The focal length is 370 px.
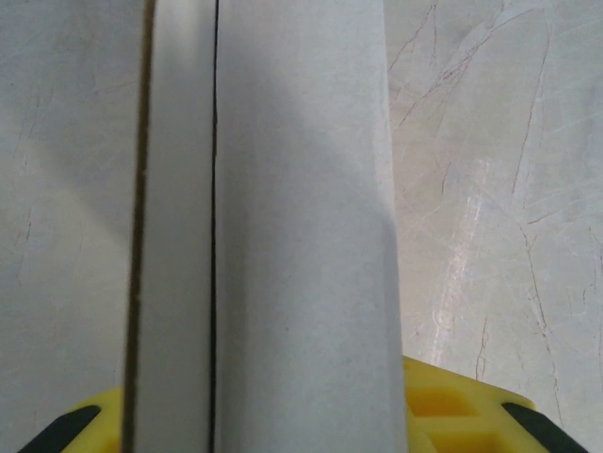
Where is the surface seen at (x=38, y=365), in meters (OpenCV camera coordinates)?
(-0.125, 0.067, 0.177)

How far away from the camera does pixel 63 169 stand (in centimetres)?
19.1

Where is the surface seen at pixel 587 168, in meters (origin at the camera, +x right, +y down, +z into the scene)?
(0.161, -0.033, 0.203)

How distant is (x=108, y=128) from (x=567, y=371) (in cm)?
26.9

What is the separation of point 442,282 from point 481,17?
0.512 feet

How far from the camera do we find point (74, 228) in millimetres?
187

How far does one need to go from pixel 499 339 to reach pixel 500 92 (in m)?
0.135

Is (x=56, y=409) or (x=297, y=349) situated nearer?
(x=297, y=349)

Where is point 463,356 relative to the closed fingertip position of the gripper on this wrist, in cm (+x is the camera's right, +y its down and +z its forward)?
(8.4, 3.0, 9.3)

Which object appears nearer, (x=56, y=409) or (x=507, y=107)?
(x=56, y=409)

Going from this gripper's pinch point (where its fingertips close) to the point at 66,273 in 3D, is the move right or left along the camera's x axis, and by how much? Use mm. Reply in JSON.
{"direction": "left", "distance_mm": 116}

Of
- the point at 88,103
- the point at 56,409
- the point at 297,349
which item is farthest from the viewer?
the point at 88,103

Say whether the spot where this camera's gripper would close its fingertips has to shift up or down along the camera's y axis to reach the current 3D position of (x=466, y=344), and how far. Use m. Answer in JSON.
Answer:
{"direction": "down", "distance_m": 0.024}

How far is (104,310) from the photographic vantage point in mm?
182

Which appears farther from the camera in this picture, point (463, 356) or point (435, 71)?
point (435, 71)

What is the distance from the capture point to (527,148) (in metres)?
0.203

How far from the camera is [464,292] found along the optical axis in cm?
19.0

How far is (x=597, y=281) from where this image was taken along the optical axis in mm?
194

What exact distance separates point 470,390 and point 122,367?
16.6 cm

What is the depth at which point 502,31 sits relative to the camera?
0.697ft

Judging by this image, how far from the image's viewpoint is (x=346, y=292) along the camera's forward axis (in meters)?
0.055

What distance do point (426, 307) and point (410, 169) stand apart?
7.3cm

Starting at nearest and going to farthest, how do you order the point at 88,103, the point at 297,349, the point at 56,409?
the point at 297,349 → the point at 56,409 → the point at 88,103

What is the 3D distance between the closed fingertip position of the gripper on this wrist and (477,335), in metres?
0.133

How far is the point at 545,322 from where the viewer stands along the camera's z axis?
0.622ft

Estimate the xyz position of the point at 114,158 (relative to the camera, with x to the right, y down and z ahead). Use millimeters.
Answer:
(-95, -37, 193)

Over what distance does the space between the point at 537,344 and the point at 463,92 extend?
0.462ft
